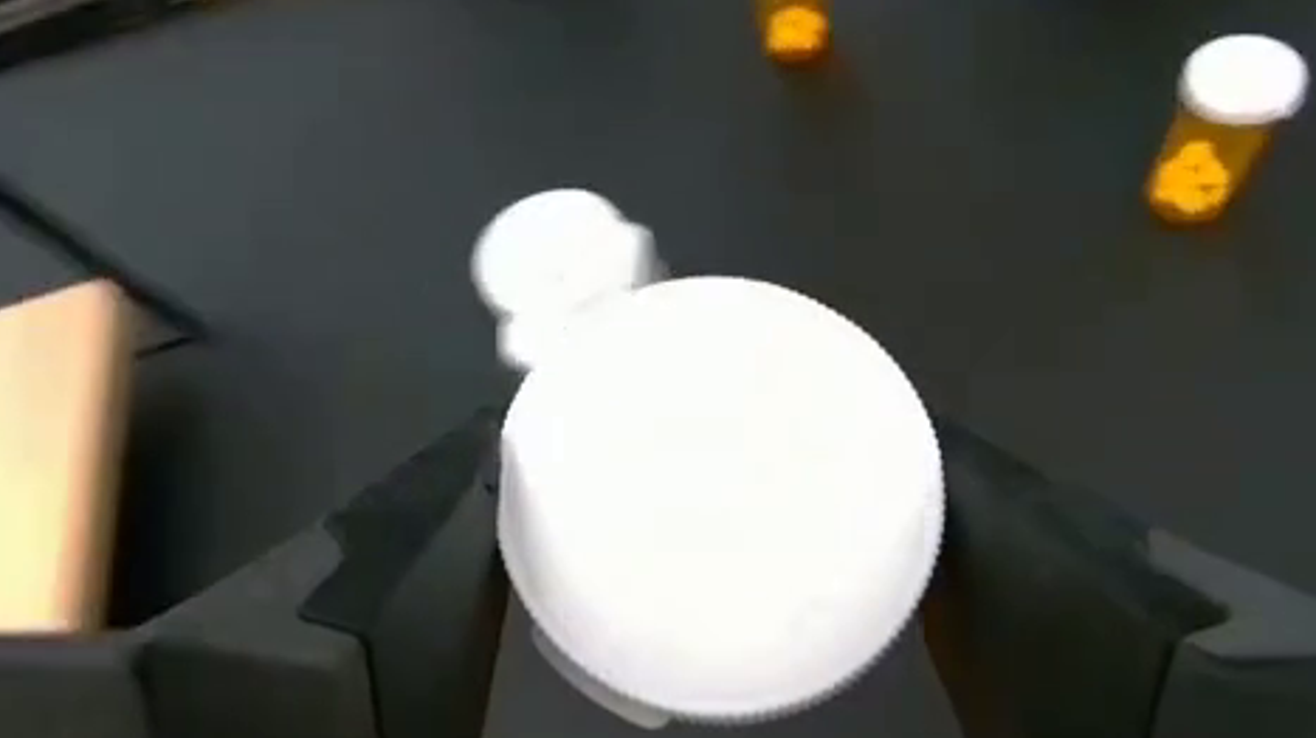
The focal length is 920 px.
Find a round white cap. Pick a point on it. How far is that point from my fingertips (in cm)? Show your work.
Where the fingertips would meet: pixel (701, 462), depth: about 11.0 cm
Round white cap: pixel (725, 505), depth: about 8.9 cm
Ahead = object depth - fingertip depth = 8.9 - 11.0 = -2.1 cm
Right of the fingertips: about 0.0 cm
Down from the fingertips: about 0.1 cm
Straight-line distance = sqrt(ahead^2 + right^2 + down^2) = sqrt((-2.1)^2 + 0.0^2 + 0.1^2) = 2.1 cm
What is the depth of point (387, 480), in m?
0.086
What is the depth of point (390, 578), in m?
0.067
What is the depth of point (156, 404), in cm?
37.4
